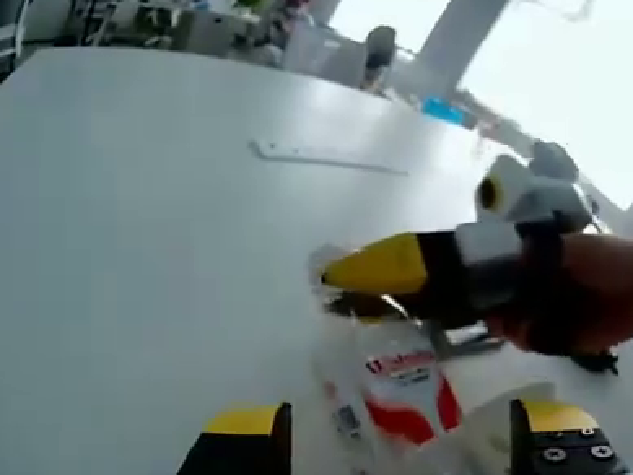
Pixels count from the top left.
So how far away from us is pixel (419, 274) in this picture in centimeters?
About 15.7 cm.
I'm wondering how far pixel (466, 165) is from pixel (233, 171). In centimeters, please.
About 68.2 cm.
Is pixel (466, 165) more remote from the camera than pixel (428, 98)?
No
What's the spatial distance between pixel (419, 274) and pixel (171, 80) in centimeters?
It's about 61.8 cm.
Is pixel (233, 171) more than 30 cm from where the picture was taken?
Yes
